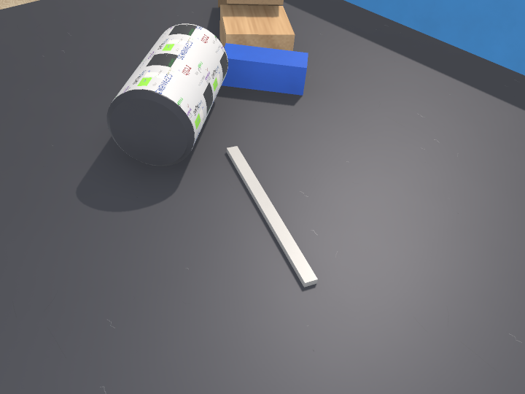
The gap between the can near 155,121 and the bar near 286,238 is 2.5 centimeters.
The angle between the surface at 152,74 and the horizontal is 7 degrees.
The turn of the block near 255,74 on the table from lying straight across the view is 6 degrees.
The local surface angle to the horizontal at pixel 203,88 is 61 degrees.
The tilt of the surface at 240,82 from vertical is 0 degrees.
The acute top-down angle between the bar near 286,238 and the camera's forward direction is 27 degrees.
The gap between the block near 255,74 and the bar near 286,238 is 9.8 centimeters.
